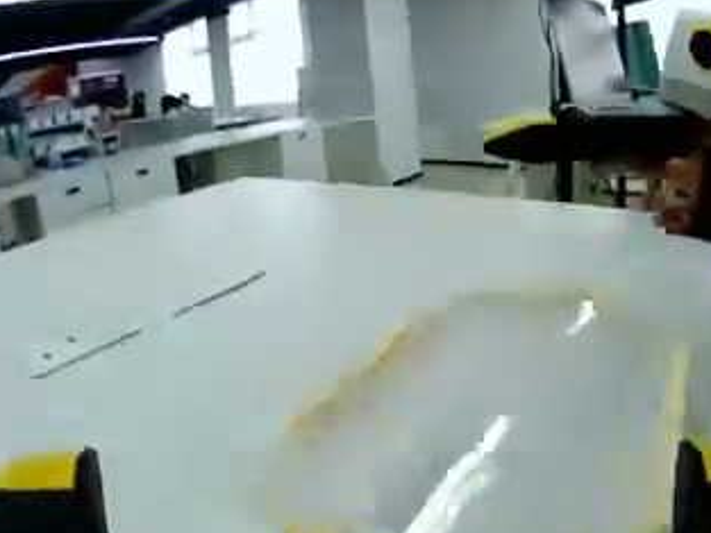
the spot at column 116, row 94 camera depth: 5135 mm.
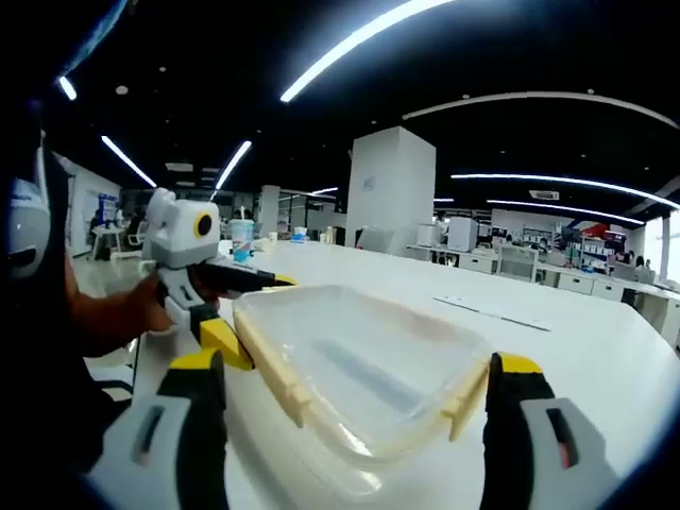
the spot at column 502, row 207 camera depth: 5516 mm.
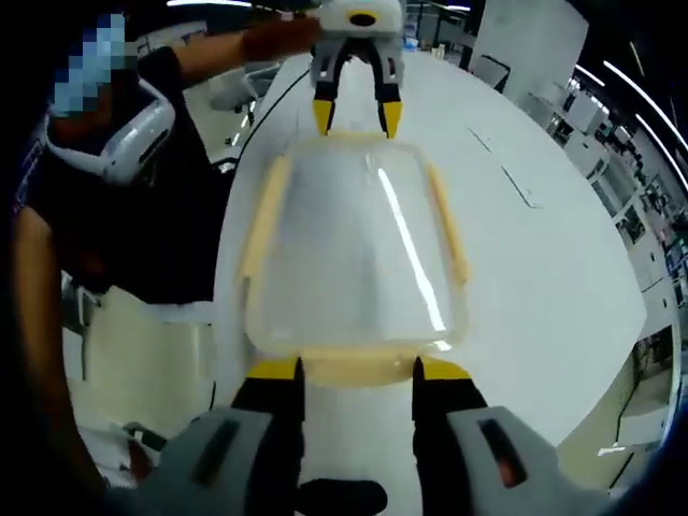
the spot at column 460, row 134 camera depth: 471 mm.
